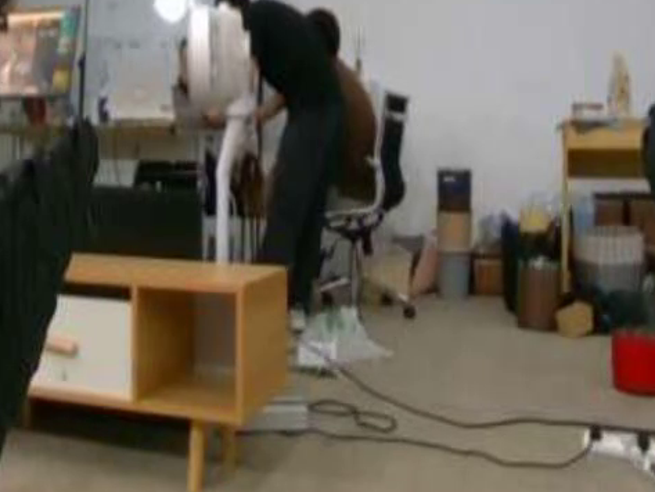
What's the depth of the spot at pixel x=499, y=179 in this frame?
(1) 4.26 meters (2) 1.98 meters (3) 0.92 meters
(1)
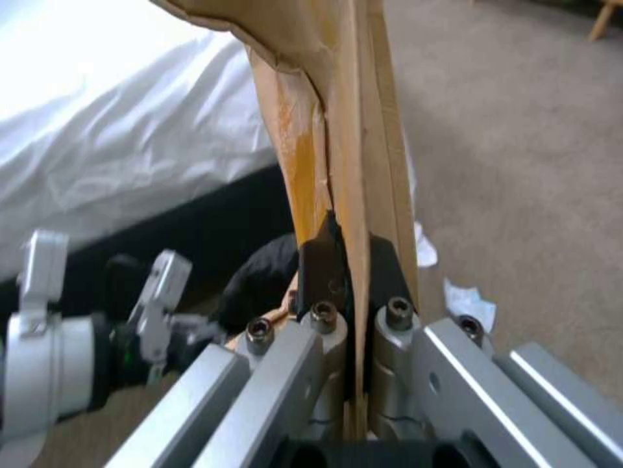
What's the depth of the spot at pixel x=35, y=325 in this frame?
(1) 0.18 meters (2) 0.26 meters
(2)
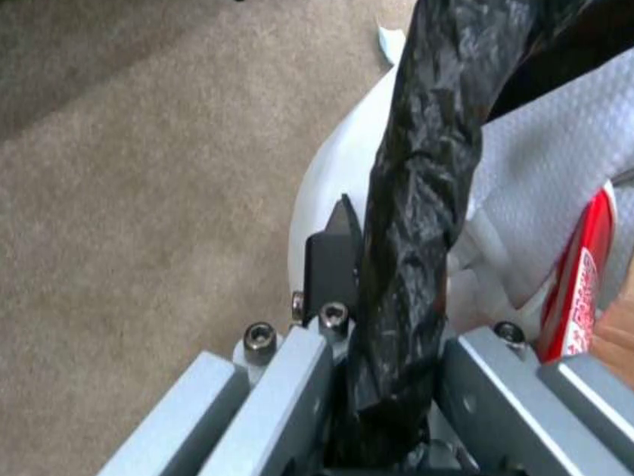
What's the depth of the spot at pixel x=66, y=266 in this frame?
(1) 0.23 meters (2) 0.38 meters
(2)
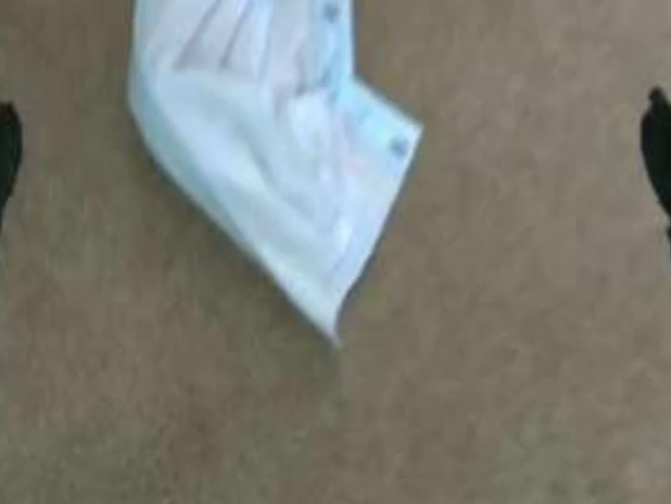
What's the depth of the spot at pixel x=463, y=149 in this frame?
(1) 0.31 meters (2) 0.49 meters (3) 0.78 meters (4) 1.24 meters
(1)
